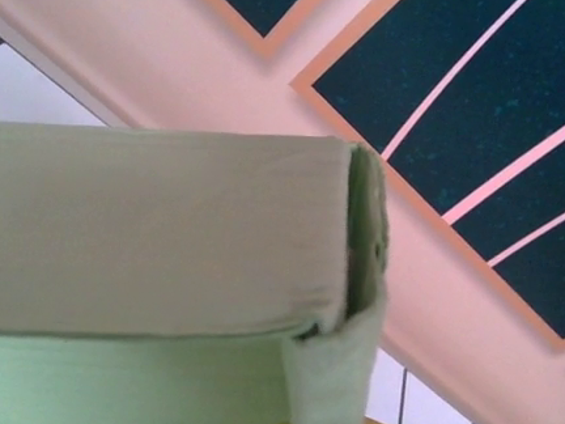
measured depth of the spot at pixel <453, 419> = 0.461m.
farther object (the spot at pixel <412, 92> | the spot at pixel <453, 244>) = The spot at pixel <453, 244>.
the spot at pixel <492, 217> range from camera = 0.379m.
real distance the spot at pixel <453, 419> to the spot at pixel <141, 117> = 0.379m.
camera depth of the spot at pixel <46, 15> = 0.375m.
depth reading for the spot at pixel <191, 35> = 0.358m.
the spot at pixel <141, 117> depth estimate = 0.398m.
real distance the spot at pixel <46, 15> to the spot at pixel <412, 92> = 0.257m.
